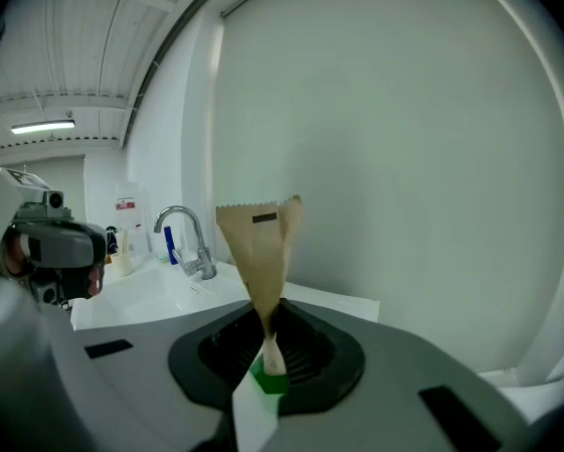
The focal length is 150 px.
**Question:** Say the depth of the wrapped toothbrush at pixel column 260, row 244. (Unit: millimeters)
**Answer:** 89 mm

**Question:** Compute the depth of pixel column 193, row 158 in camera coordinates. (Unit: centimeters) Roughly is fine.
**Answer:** 64 cm

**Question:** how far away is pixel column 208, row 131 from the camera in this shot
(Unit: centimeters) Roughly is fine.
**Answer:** 68 cm

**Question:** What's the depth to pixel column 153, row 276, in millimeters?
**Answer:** 510 mm

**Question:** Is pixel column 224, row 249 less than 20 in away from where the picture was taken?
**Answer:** no

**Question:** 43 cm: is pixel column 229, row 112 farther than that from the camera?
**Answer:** yes

